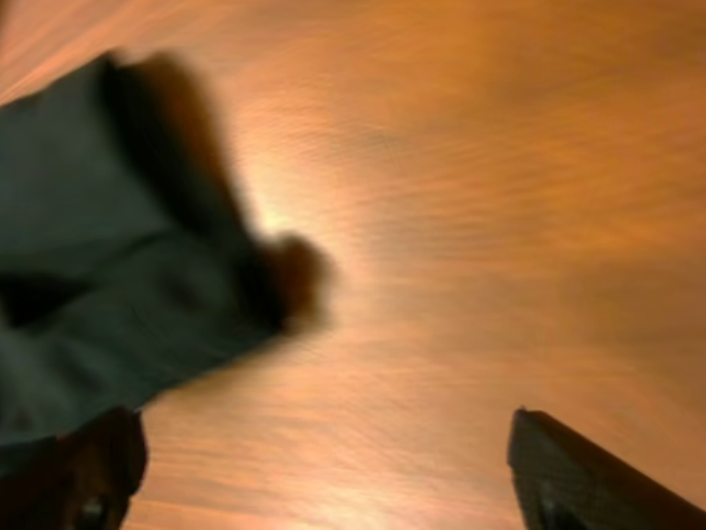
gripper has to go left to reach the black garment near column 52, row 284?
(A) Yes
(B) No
(A) Yes
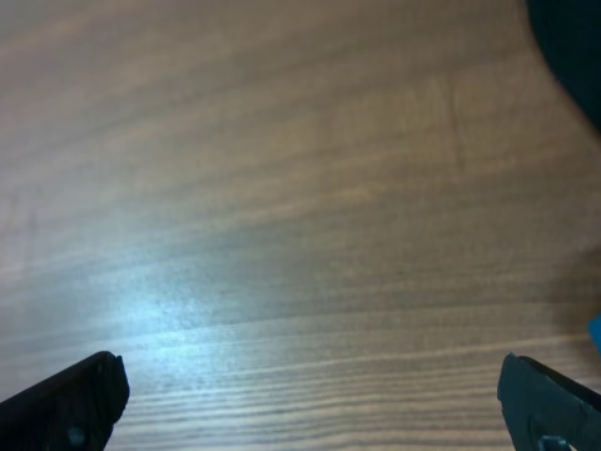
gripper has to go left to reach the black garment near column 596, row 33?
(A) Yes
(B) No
(B) No
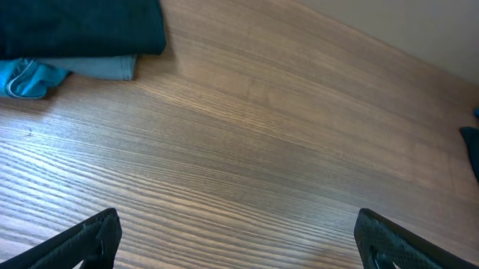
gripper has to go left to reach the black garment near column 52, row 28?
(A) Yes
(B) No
(A) Yes
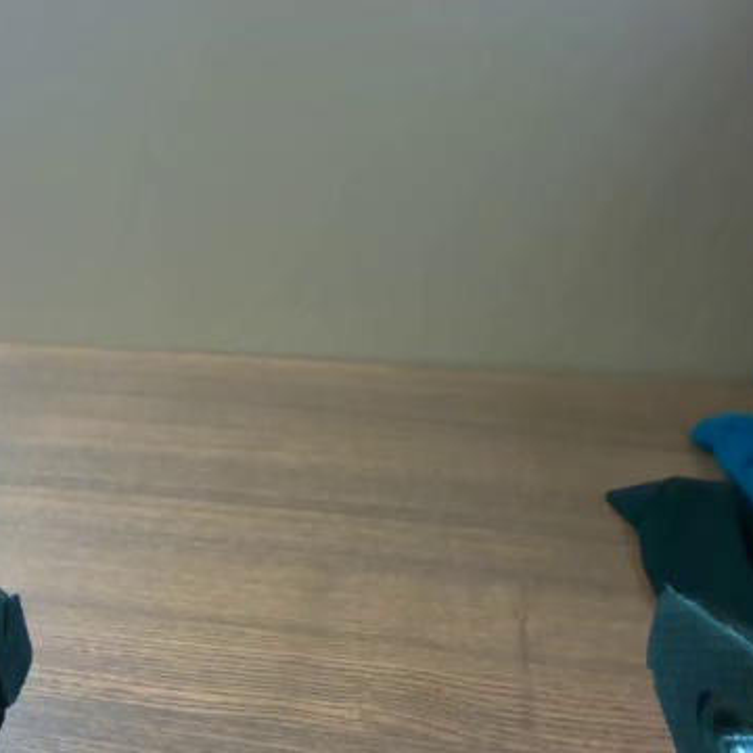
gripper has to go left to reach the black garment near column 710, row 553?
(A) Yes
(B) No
(B) No
